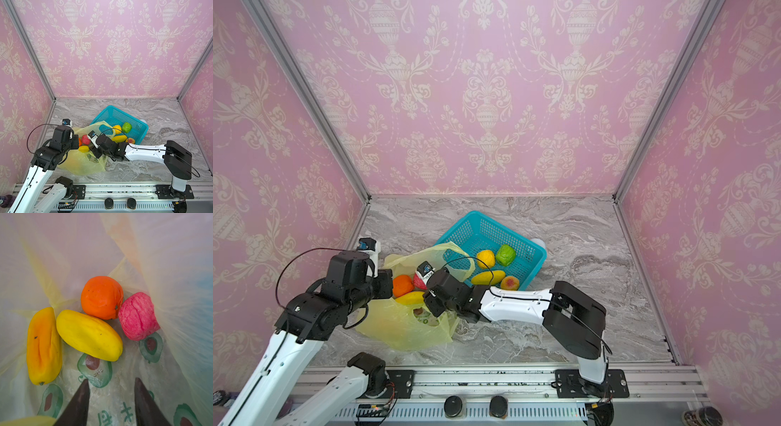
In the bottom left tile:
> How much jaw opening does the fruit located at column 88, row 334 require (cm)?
The fruit located at column 88, row 334: about 5.5 cm.
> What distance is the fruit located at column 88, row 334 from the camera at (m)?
The camera is 0.179 m from the fruit located at column 88, row 334.
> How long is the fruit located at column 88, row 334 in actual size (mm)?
Around 116 mm, longest side.
